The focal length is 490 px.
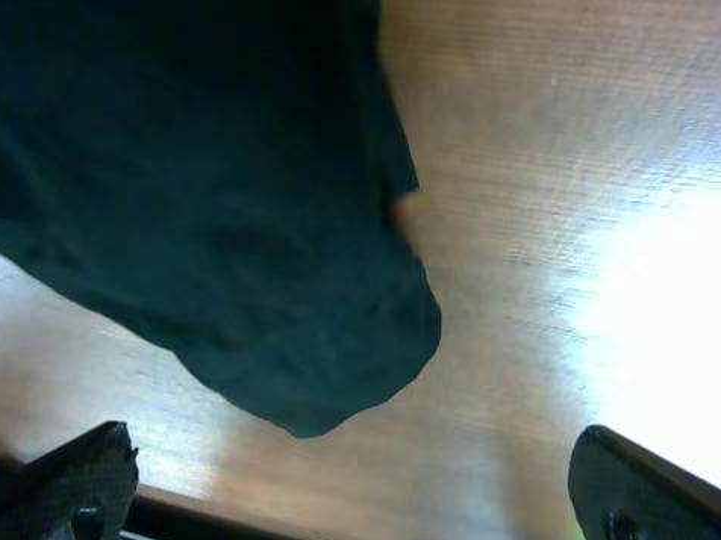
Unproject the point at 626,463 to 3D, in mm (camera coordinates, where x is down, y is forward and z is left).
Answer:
(30, 77, -42)

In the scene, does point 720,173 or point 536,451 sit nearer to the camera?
point 720,173

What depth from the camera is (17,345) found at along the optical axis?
0.261 m

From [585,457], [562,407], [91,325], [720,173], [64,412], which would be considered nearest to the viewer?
[585,457]

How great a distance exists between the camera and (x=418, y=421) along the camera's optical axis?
0.716 feet

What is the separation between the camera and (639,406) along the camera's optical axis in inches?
7.33

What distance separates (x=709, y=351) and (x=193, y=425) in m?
0.235

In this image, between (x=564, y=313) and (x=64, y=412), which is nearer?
(x=564, y=313)

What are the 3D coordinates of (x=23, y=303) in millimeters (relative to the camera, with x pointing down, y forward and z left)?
(17, 240, 168)

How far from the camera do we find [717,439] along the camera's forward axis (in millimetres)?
186

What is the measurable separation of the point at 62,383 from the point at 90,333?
0.054m

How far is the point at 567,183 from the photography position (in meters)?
0.149

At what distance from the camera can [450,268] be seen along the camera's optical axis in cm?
17.4

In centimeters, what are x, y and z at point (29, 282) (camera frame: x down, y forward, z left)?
(0.6, 23.0, 15.8)

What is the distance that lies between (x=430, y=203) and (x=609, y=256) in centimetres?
6.0

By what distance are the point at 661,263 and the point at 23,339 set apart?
29.5 cm

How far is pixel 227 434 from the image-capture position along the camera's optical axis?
25.8cm

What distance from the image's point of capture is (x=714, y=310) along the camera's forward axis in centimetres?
16.0

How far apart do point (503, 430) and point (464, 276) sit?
79 millimetres

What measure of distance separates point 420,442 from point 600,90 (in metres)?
0.162

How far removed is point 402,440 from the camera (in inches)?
8.98

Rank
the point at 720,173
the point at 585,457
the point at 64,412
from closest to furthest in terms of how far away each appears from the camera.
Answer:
the point at 585,457 < the point at 720,173 < the point at 64,412

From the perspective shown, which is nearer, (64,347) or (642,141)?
(642,141)
